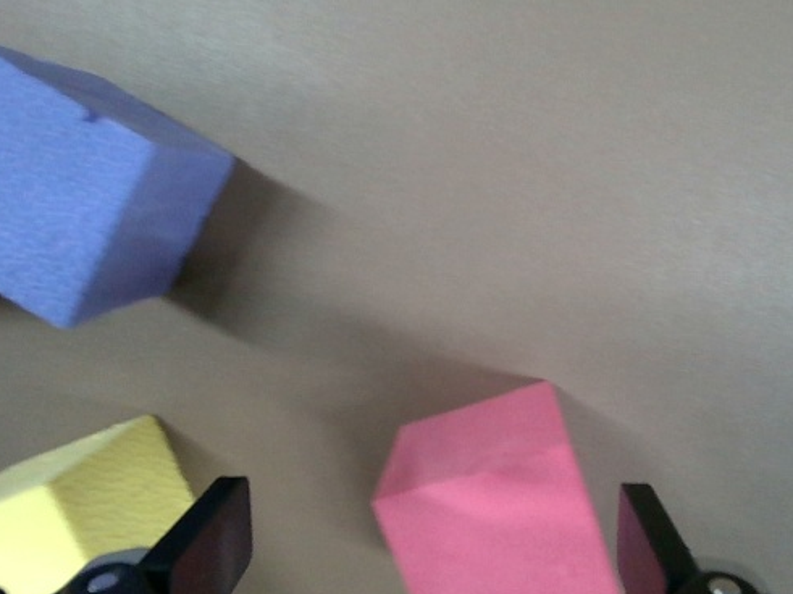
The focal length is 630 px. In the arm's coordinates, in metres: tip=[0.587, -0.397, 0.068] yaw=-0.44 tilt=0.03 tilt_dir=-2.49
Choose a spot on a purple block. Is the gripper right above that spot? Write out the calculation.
Purple block: at (75, 191)
Where the gripper would land: (439, 490)
Offset right in the picture ≈ -0.096 m
Offset up in the picture ≈ 0.087 m
Picture right, in the arm's axes = (cos(yaw), sin(yaw)) = (cos(-0.44), sin(-0.44)) = (0.905, -0.426)
Picture up, in the arm's axes = (-sin(yaw), cos(yaw)) = (0.426, 0.905)
Move = offset right × picture right + offset up × picture up = -0.096 × (0.905, -0.426) + 0.087 × (0.426, 0.905) = (-0.050, 0.120) m
New position = tip + move = (0.587, -0.397) + (-0.050, 0.120) = (0.537, -0.277) m
Distance to move = √((-0.050)² + 0.120²) = 0.130 m
Lined up (within 0.02 m)? 0.130 ≥ 0.02, so no
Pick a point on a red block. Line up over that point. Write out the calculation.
Red block: at (503, 530)
Where the gripper would land: (439, 490)
Offset right in the picture ≈ 0.018 m
Offset up in the picture ≈ -0.012 m
Picture right, in the arm's axes = (cos(yaw), sin(yaw)) = (cos(-0.44), sin(-0.44)) = (0.905, -0.426)
Picture up, in the arm's axes = (-sin(yaw), cos(yaw)) = (0.426, 0.905)
Move = offset right × picture right + offset up × picture up = 0.018 × (0.905, -0.426) + (-0.012) × (0.426, 0.905) = (0.011, -0.019) m
New position = tip + move = (0.587, -0.397) + (0.011, -0.019) = (0.598, -0.416) m
Distance to move = √(0.011² + (-0.019)²) = 0.022 m
Already lined up (within 0.02 m)? 0.022 ≥ 0.02, so no
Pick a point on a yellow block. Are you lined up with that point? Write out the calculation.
Yellow block: at (50, 522)
Where the gripper would land: (439, 490)
Offset right in the picture ≈ -0.115 m
Offset up in the picture ≈ -0.009 m
Picture right, in the arm's axes = (cos(yaw), sin(yaw)) = (cos(-0.44), sin(-0.44)) = (0.905, -0.426)
Picture up, in the arm's axes = (-sin(yaw), cos(yaw)) = (0.426, 0.905)
Move = offset right × picture right + offset up × picture up = -0.115 × (0.905, -0.426) + (-0.009) × (0.426, 0.905) = (-0.108, 0.041) m
New position = tip + move = (0.587, -0.397) + (-0.108, 0.041) = (0.479, -0.356) m
Distance to move = √((-0.108)² + 0.041²) = 0.116 m
Lined up (within 0.02 m)? 0.116 ≥ 0.02, so no
